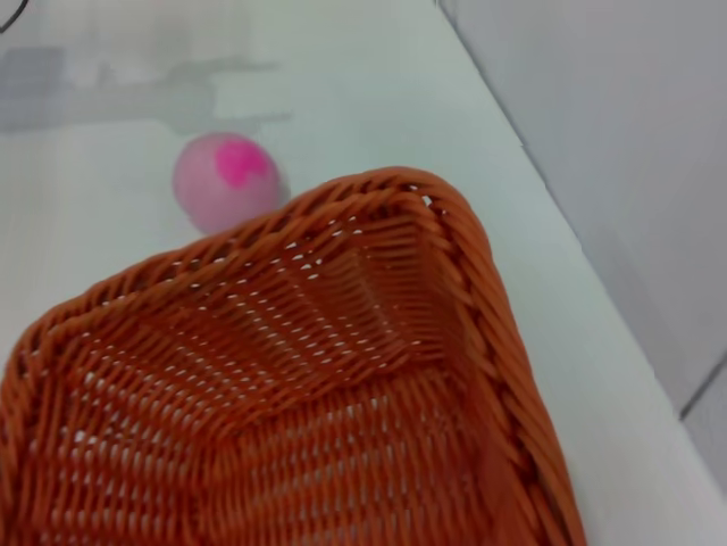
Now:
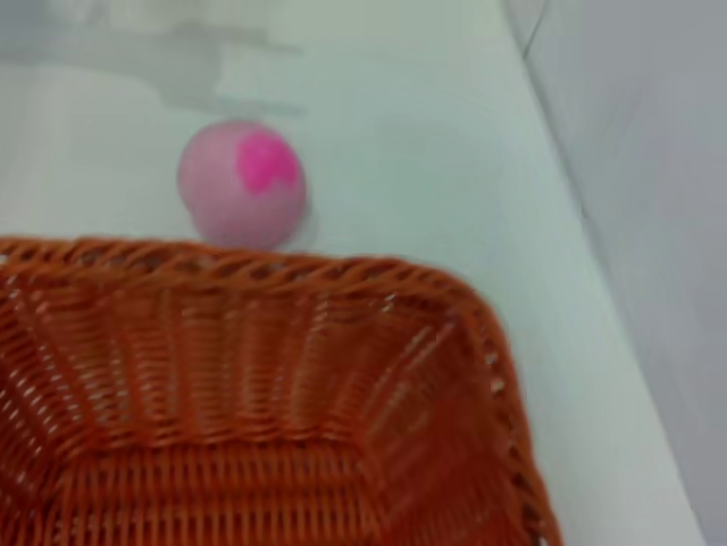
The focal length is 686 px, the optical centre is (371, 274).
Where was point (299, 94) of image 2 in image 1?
[262, 100]
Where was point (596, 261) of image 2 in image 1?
[540, 182]
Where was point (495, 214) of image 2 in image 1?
[447, 163]
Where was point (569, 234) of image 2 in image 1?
[514, 166]
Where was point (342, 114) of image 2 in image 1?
[302, 108]
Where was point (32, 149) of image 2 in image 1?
[52, 195]
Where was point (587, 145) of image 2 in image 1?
[513, 86]
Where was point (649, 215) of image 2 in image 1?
[567, 133]
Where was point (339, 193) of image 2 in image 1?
[311, 175]
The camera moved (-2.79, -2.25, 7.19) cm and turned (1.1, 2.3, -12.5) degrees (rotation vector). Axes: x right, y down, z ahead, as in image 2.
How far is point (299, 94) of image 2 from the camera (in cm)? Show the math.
Match in image 1: (262, 100)
Lens distortion: small
With the camera's turn undone = (262, 100) rotated by (-1.1, -2.3, 12.5) degrees = (273, 90)
Parallax in x = 273 - 299 = -26 px
Pixels from centre = 273 - 371 = -98 px
Depth = (focal length * move right - pixels from centre * move ahead) / parallax = (686 * (-2.79) - (-98) * 7.19) / (-26) = (-1913.94 - (-704.62)) / (-26) = -1209.32 / (-26) = 46.5 cm
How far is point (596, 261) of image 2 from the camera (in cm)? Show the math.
Match in image 1: (540, 182)
Lens distortion: small
With the camera's turn undone = (540, 182) rotated by (-1.1, -2.3, 12.5) degrees = (525, 231)
Parallax in x = 525 - 596 = -71 px
Pixels from centre = 525 - 371 = 154 px
Depth = (focal length * move right - pixels from centre * move ahead) / parallax = (686 * (-2.79) - 154 * 7.19) / (-71) = (-1913.94 - 1107.26) / (-71) = -3021.2 / (-71) = 42.6 cm
